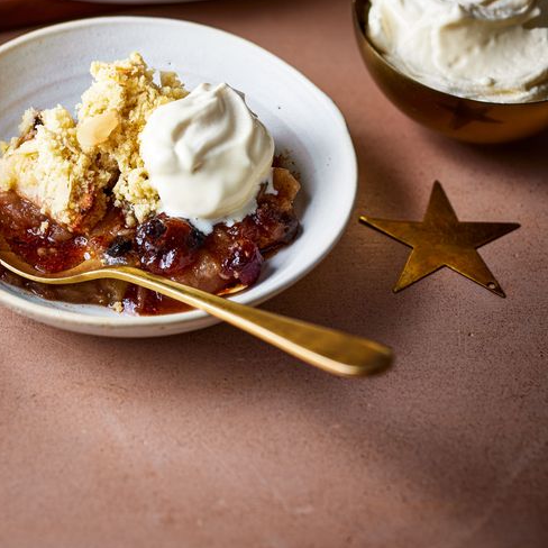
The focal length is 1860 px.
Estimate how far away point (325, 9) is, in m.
0.859
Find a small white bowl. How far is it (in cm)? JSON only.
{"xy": [64, 83], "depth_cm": 76.3}
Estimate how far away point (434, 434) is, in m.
0.675
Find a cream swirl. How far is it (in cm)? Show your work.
Position in the image: (207, 155)
Endpoints: (202, 84), (210, 229)
Apparent size = sqrt((210 - 202)^2 + (229 - 84)^2) = 145 px
Physical size: about 5.3 cm
Distance from the camera = focal length * physical size / apparent size = 1860 * 5.3 / 145 = 68.0 cm
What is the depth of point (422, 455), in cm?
66.8
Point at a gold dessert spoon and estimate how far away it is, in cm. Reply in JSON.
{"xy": [237, 314], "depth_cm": 63.8}
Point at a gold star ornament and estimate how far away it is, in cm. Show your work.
Position in the image: (444, 243)
Endpoints: (359, 220), (514, 229)
Apparent size = sqrt((514 - 359)^2 + (229 - 220)^2) = 155 px
Physical size: about 6.2 cm
Distance from the camera = focal length * physical size / apparent size = 1860 * 6.2 / 155 = 74.4 cm
